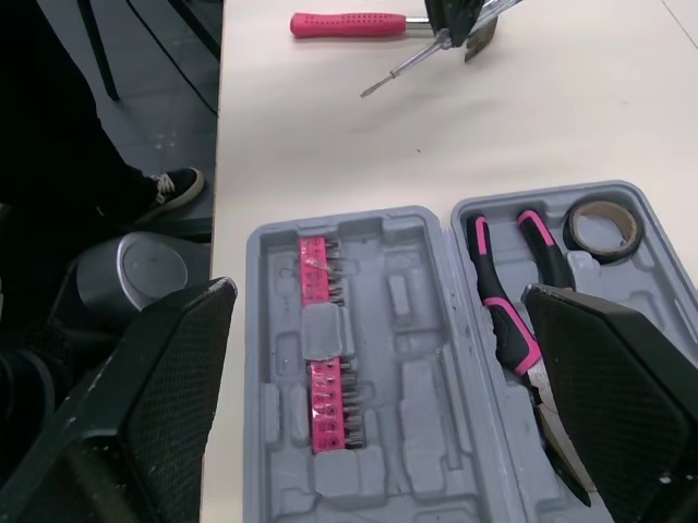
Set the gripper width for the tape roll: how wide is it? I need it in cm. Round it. 4
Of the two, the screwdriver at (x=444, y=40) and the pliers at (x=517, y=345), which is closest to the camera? pliers
